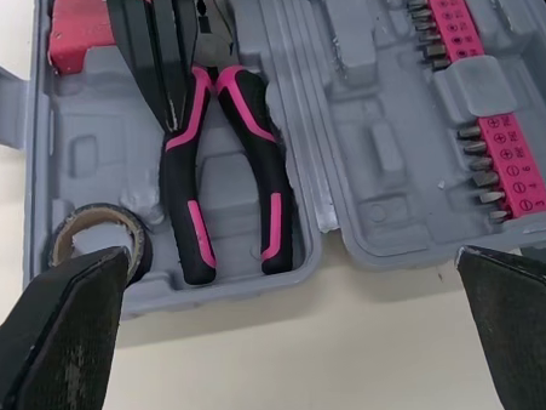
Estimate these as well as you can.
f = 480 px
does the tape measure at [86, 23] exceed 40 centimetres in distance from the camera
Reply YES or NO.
NO
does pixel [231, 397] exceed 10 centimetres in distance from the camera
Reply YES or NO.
YES
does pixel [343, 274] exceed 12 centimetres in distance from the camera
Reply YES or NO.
YES
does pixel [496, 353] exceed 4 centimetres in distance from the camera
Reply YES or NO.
YES
